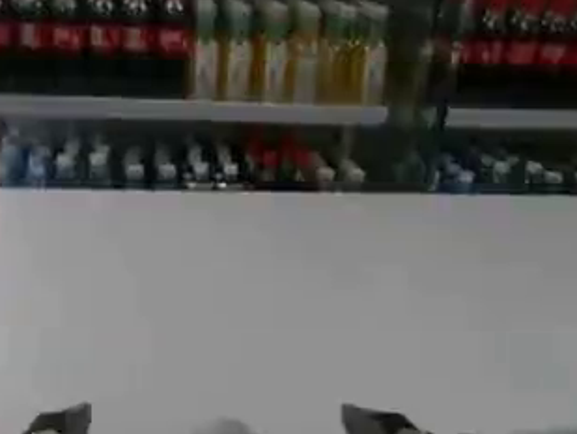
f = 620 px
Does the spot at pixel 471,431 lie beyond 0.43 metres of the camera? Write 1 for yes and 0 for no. 0
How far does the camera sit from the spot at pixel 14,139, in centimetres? About 143.8 centimetres
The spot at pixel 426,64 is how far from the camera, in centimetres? About 130.2 centimetres
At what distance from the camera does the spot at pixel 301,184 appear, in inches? About 56.1 inches
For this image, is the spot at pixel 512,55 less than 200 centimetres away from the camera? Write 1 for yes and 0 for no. 1
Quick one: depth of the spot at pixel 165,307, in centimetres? About 37.9 centimetres
